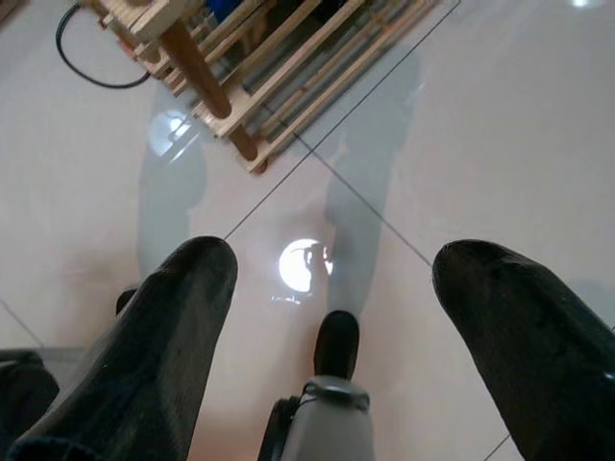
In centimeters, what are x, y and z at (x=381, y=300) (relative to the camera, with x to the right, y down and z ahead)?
(13.1, 13.1, 67.1)

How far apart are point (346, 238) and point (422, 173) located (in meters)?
0.174

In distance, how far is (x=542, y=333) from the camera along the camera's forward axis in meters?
0.064

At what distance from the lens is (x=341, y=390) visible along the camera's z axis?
31.8 cm

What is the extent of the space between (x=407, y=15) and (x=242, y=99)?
0.412 metres

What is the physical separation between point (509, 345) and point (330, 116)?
65.7 cm

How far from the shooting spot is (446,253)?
9.5cm

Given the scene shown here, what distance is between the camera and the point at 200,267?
8.1cm

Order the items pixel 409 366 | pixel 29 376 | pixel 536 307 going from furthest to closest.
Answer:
pixel 409 366
pixel 29 376
pixel 536 307

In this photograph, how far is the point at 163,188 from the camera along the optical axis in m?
0.703

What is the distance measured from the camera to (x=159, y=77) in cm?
65.3

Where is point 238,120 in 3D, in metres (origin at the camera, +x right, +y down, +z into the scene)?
(-0.076, -0.119, 0.435)

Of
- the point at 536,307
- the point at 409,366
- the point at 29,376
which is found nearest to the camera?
the point at 536,307

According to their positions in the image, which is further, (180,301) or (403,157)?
(403,157)

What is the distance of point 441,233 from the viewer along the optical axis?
0.655 metres

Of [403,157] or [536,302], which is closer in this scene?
[536,302]

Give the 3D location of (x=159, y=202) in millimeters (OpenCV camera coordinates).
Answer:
(-269, -43, 703)

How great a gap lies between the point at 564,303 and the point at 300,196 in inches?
25.15

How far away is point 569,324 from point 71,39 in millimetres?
913

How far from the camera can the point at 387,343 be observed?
2.191ft

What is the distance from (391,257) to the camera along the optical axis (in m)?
0.676

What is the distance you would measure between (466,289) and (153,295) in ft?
0.217

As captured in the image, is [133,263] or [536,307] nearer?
[536,307]
